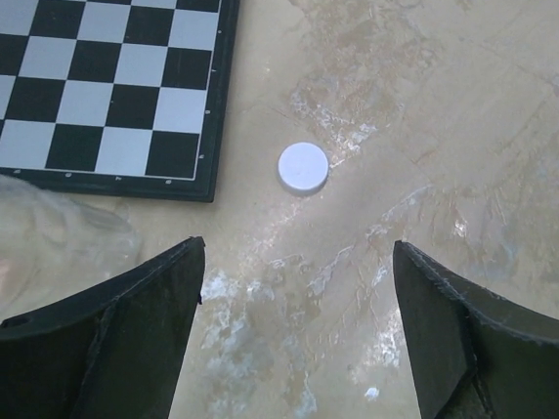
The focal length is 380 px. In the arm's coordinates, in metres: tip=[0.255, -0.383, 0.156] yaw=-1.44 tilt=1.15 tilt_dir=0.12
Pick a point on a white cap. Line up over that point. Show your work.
White cap: pixel (303, 162)
Spot straight below the gripper: (301, 278)
Error right in the picture ≈ 0.000 m
Error up in the picture ≈ 0.086 m
Picture right, in the arm's axes = (cos(yaw), sin(yaw)) = (cos(-1.44), sin(-1.44)) = (0.130, -0.991)
Picture up, in the arm's axes = (-sin(yaw), cos(yaw)) = (0.991, 0.130)
Move = error right * picture right + error up * picture up = 0.000 * (0.130, -0.991) + 0.086 * (0.991, 0.130) = (0.085, 0.011) m
Goal = tip + move = (0.255, -0.383) + (0.085, 0.011) = (0.340, -0.372) m
Length of the move = sqrt(0.085^2 + 0.011^2) = 0.086 m
Already lined up (within 0.02 m)? 0.086 >= 0.02, so no
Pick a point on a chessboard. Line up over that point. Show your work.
Chessboard: pixel (118, 37)
Spot straight below the gripper: (301, 278)
Error right in the picture ≈ -0.145 m
Error up in the picture ≈ 0.183 m
Picture right, in the arm's axes = (cos(yaw), sin(yaw)) = (cos(-1.44), sin(-1.44)) = (0.130, -0.991)
Picture up, in the arm's axes = (-sin(yaw), cos(yaw)) = (0.991, 0.130)
Move = error right * picture right + error up * picture up = -0.145 * (0.130, -0.991) + 0.183 * (0.991, 0.130) = (0.163, 0.167) m
Goal = tip + move = (0.255, -0.383) + (0.163, 0.167) = (0.418, -0.216) m
Length of the move = sqrt(0.163^2 + 0.167^2) = 0.233 m
Already lined up (within 0.02 m)? 0.233 >= 0.02, so no
